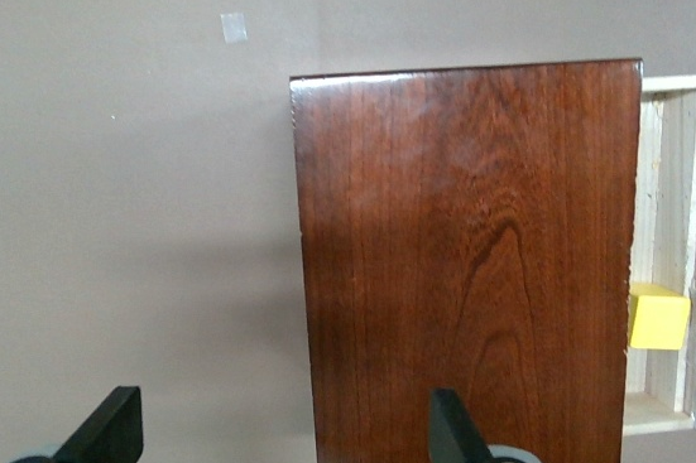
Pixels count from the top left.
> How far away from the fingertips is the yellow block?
16.5 inches.
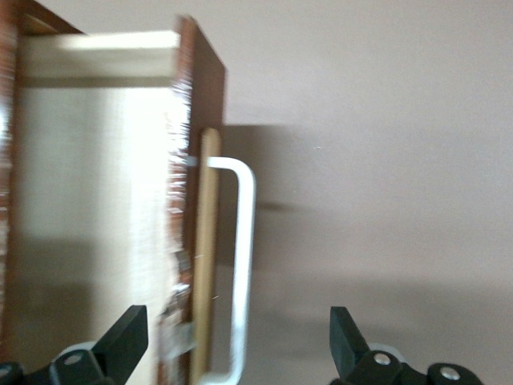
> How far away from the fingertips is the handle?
3.7 inches.
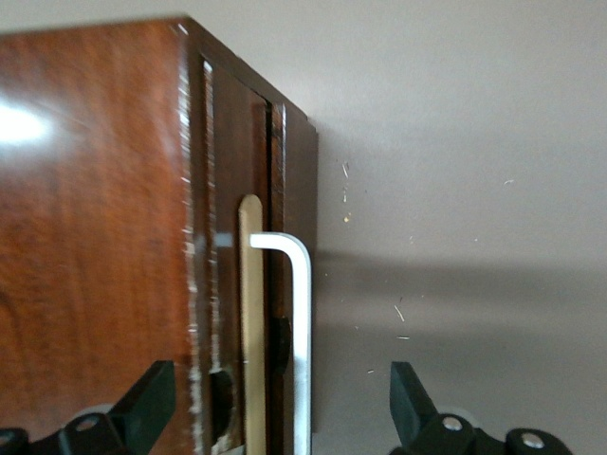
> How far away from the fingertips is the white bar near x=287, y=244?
2.5 inches.
